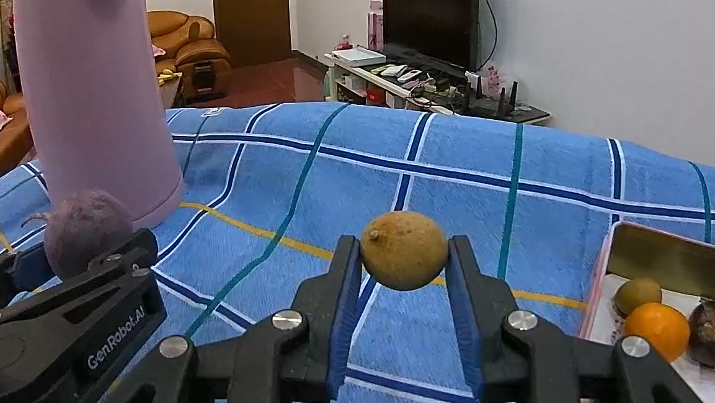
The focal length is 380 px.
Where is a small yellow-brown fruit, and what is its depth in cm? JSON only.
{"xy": [404, 249], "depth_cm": 10.8}
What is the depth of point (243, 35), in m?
4.002
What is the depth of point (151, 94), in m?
0.265
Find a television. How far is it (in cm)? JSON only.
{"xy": [431, 11], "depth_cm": 180.1}
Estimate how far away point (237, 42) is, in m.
3.992
